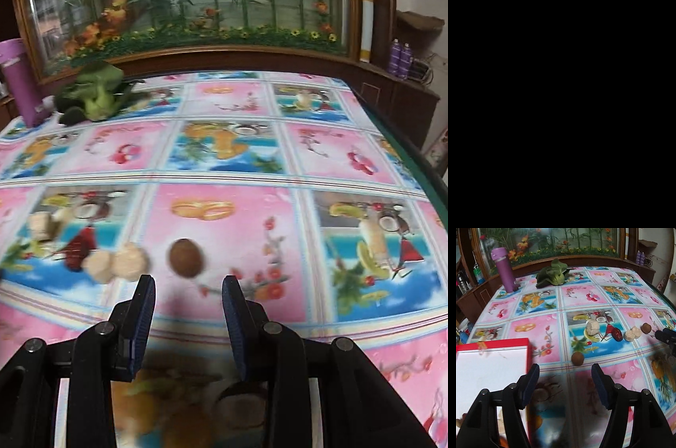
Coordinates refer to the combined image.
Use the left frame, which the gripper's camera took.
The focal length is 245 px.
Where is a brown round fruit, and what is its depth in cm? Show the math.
Pixel: (186, 256)
Edge pixels: (171, 268), (200, 249)
Size in the image = √((200 − 171)² + (268 − 249)²) = 35 px
True size ≈ 2.3 cm
Distance from the camera = focal length × true size / size in the image = 245 × 2.3 / 35 = 16.1 cm
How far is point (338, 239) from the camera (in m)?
0.168
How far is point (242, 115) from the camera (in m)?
0.326
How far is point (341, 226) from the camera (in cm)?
17.6
